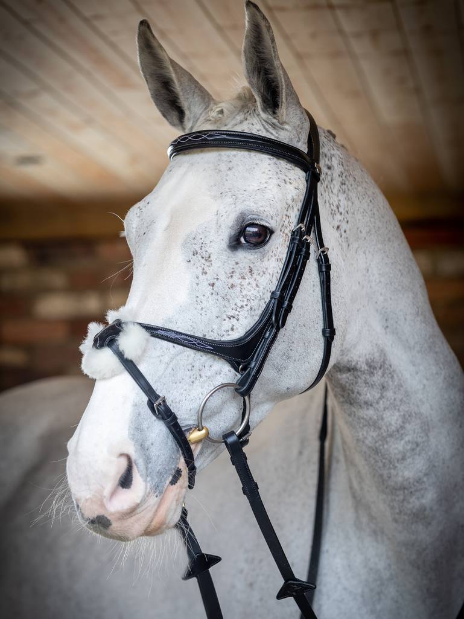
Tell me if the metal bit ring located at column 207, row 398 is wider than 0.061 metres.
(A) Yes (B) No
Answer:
(A) Yes
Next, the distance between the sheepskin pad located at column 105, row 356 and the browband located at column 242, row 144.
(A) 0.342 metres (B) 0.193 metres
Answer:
(A) 0.342 metres
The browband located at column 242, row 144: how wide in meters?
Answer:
0.022 metres
